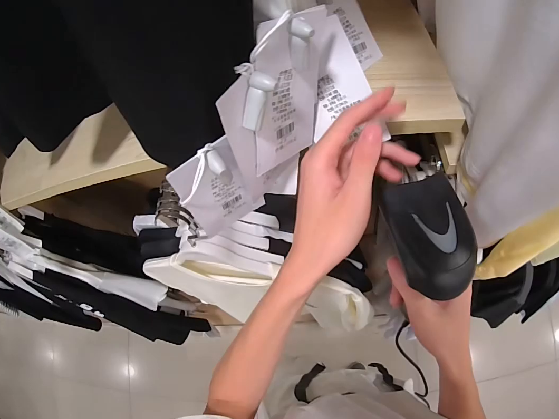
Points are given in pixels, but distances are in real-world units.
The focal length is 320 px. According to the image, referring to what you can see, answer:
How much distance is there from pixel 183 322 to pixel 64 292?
0.44 meters

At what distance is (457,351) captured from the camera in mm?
250

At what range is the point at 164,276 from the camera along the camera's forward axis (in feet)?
2.26

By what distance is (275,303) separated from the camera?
279mm

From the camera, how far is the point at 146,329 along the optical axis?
34.53 inches

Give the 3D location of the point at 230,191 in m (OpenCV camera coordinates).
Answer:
(-0.048, -0.017, 0.311)

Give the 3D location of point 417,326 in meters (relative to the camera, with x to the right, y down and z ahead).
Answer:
(0.122, 0.104, 0.257)

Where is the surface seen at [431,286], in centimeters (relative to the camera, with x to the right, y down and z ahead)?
(11.8, 6.1, 22.9)

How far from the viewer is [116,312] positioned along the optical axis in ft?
2.58

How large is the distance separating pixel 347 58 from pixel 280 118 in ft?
0.30

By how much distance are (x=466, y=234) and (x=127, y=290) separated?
816mm

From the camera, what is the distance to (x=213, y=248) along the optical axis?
50.9 cm

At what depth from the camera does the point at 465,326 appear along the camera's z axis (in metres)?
0.25

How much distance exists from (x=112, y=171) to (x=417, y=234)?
0.35 meters

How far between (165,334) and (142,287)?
25.1 cm

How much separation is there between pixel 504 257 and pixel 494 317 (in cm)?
64.3

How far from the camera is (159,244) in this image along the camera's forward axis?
62.3 cm

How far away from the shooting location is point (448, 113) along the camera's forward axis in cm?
29.6
